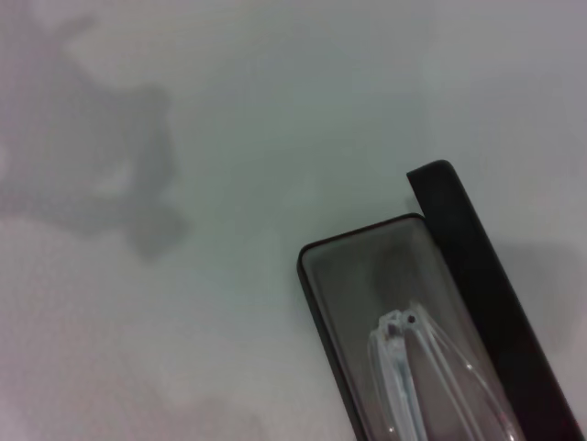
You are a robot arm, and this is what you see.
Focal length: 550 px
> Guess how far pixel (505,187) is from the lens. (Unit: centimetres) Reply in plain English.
From the viewpoint of this photo, pixel (505,187) is 29.1 centimetres away.
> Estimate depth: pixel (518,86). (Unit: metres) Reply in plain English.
The estimated depth of pixel (518,86) from the camera is 0.316 metres.
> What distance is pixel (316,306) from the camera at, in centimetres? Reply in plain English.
The distance between the lens and pixel (316,306) is 24.1 centimetres.
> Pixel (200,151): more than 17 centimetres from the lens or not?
yes
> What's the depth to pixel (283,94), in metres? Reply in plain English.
Seen from the camera, pixel (283,94) lies at a depth of 0.297 metres.
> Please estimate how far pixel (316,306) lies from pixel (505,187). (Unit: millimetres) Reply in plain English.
In the real scene, pixel (316,306) and pixel (505,187) are separated by 124 millimetres, point to point.
